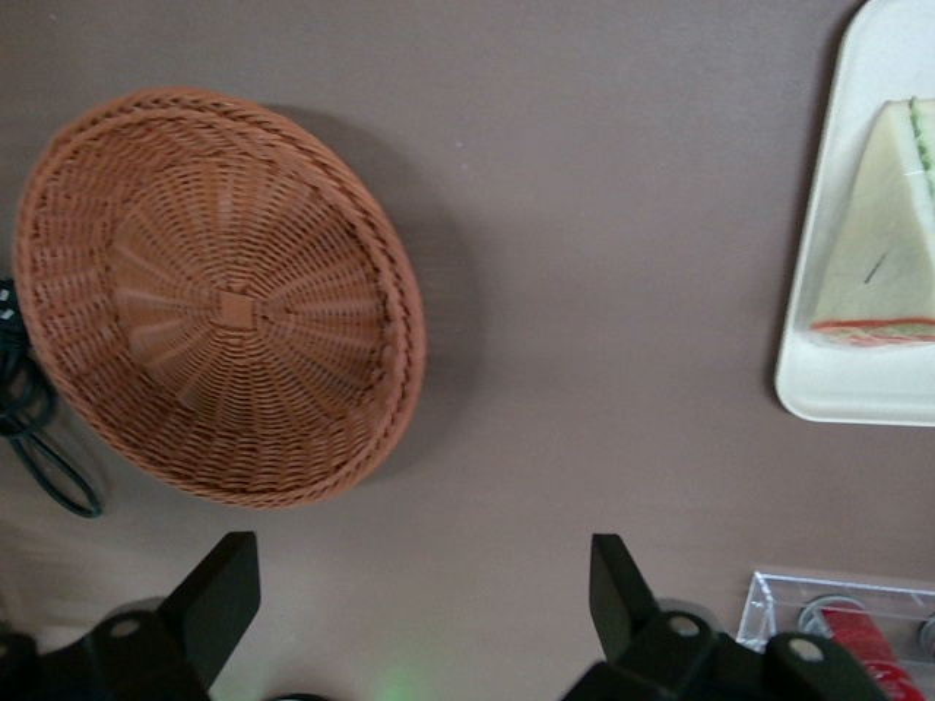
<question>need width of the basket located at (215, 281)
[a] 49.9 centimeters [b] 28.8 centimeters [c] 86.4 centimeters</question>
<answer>b</answer>
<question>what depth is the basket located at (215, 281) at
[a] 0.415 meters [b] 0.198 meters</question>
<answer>a</answer>
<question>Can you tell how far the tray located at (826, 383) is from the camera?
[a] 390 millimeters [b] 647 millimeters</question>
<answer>a</answer>
